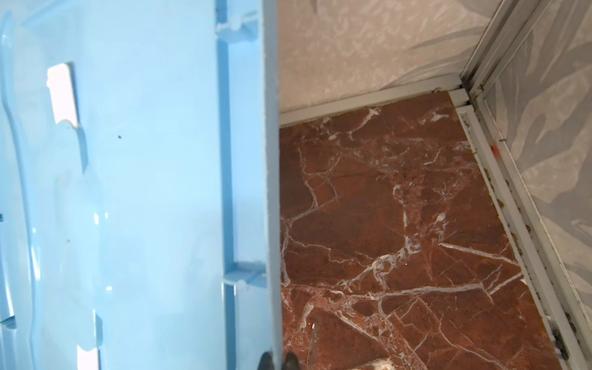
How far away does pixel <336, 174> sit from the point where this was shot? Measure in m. 0.401 m
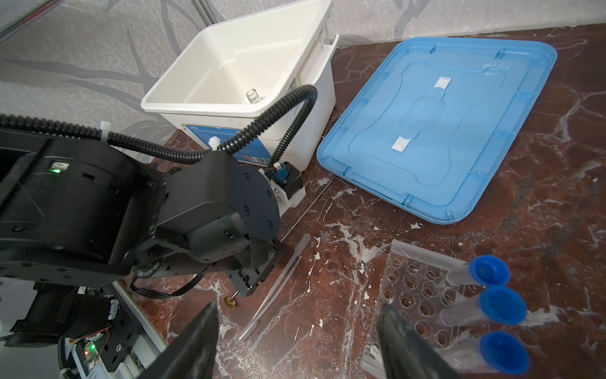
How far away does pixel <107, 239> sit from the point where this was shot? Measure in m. 0.133 m
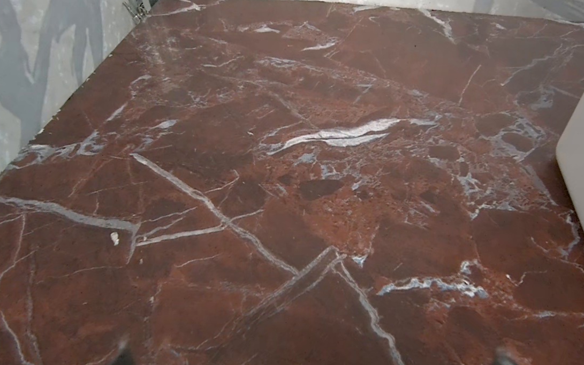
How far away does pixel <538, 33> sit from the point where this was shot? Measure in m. 0.324 m
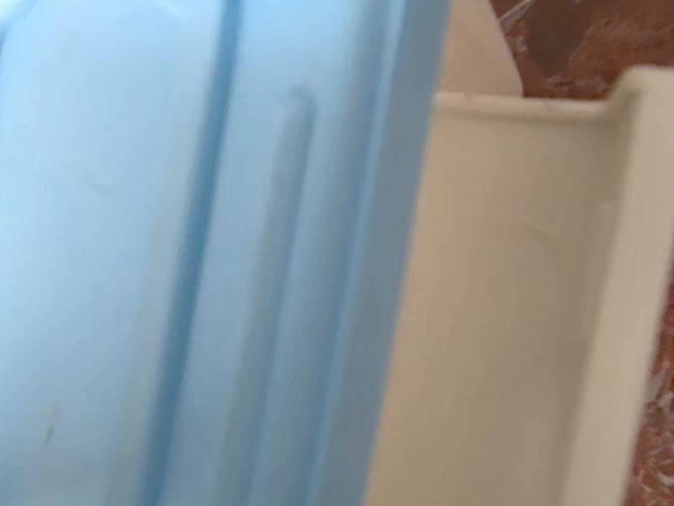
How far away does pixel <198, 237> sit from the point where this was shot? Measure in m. 0.061 m
